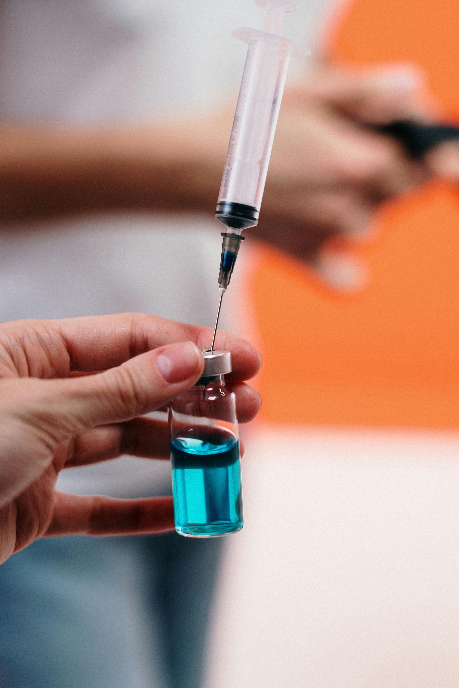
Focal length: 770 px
Roughly how long would you say the plastic syringe barrel is in millimetres? Digits only. -> 61
Determine the length of the glass vial at <206, 454>. Use millimetres. Digits only. -> 58
Would a 8 millimeters slot accommodate the glass vial at <206, 454> widthwise? -> No
